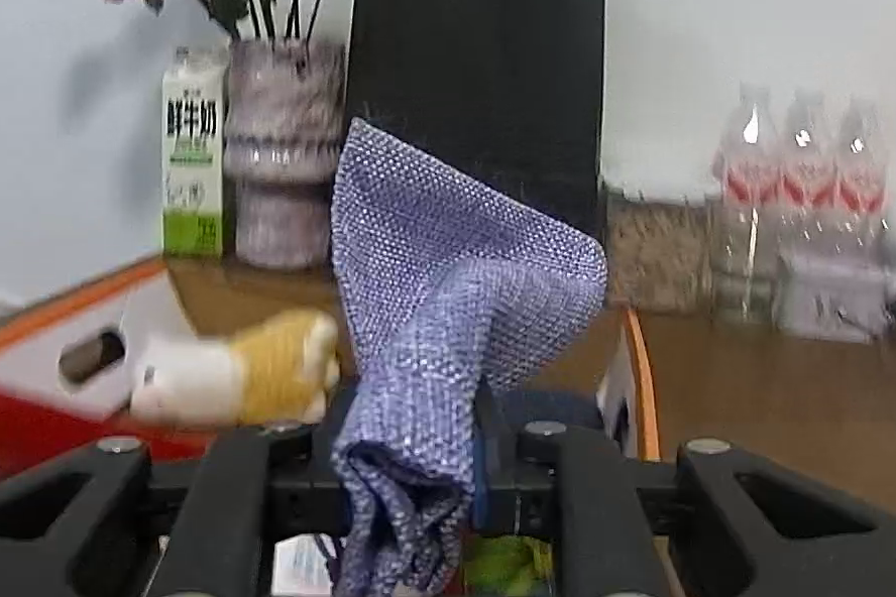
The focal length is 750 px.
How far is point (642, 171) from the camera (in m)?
0.748
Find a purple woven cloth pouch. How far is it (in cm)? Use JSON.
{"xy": [463, 286], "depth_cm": 13.8}
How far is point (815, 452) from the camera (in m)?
0.407
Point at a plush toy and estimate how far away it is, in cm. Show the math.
Location: (278, 368)
Edge pixels: (132, 375), (337, 364)
Size in pixels = sqrt((337 - 132)^2 + (375 - 364)^2) = 205 px
Physical size ≈ 12.2 cm
Distance from the camera = focal length * physical size / size in pixels = 750 * 12.2 / 205 = 44.6 cm
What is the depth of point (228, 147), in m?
0.785
